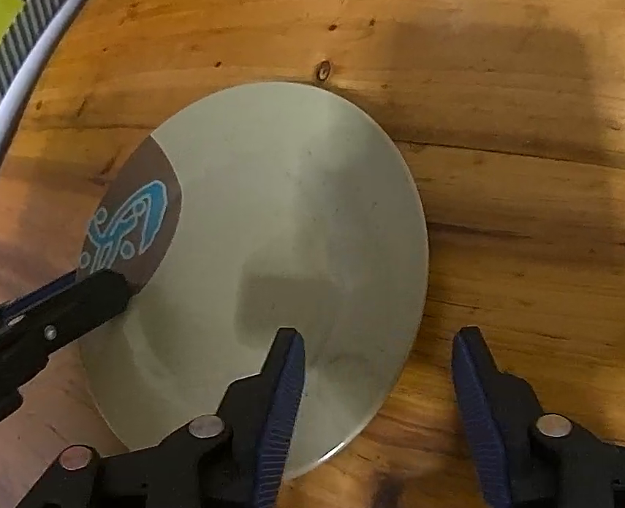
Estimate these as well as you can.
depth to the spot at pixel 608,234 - 0.12 m.
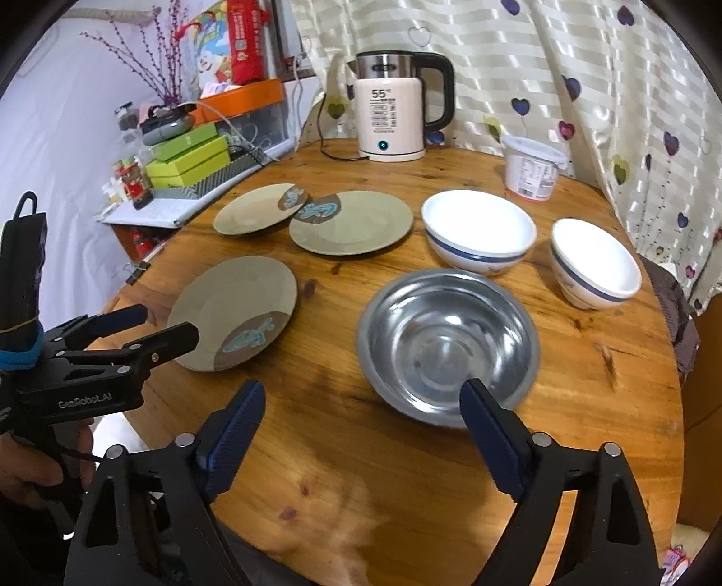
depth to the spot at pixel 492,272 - 0.23 m.
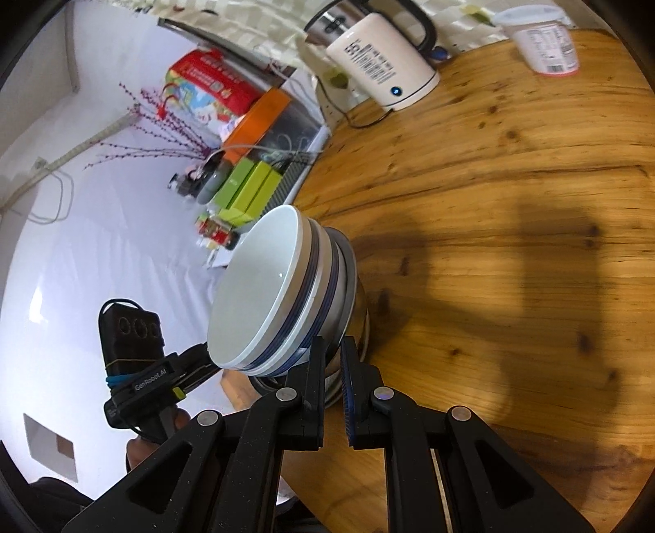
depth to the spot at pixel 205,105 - 0.56 m.
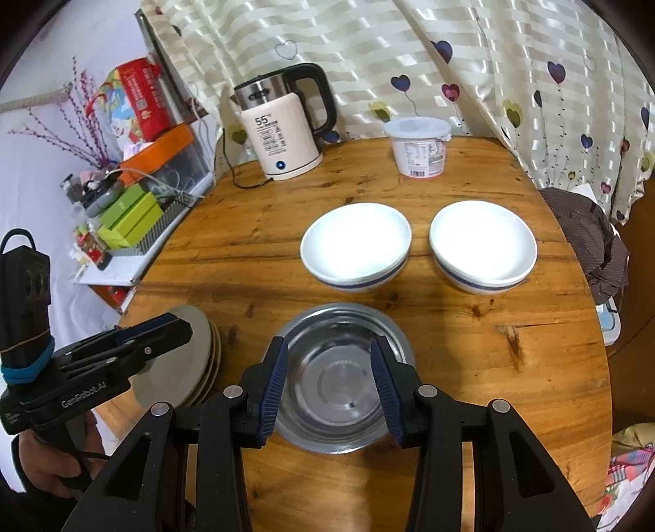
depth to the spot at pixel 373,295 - 0.27 m.
